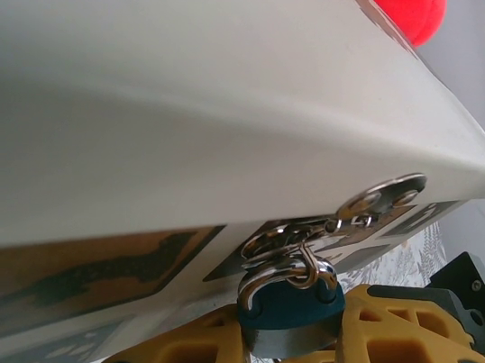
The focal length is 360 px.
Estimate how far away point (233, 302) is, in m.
0.10
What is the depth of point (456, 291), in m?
0.16
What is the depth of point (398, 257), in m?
0.42
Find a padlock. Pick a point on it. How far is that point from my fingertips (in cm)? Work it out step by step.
Where the fingertips would meet: pixel (291, 321), depth ≈ 9.3 cm
Padlock: pixel (287, 322), depth ≈ 7.6 cm
Forward = object depth - fingertip depth = 7.6 - 9.3 = -1.7 cm
Right of the fingertips ≈ -0.1 cm
Down from the fingertips ≈ -0.6 cm
Straight-line distance = √(forward² + right² + down²) = √((-1.7)² + (-0.1)² + (-0.6)²) = 1.8 cm
